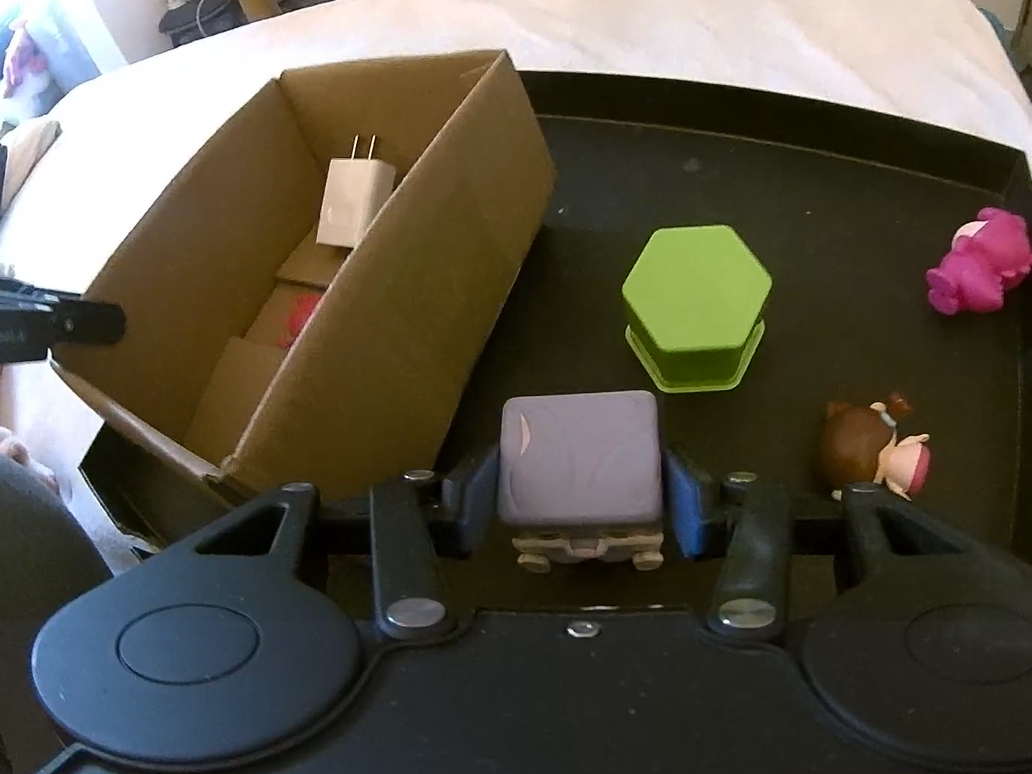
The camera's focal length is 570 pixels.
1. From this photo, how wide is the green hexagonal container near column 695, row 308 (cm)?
5.2 cm
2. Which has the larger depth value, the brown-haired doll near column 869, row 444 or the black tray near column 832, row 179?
The black tray
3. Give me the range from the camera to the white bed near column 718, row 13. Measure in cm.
42.7 cm
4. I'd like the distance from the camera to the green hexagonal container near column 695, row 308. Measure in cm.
19.8 cm
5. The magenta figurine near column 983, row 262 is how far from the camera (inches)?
8.2 in
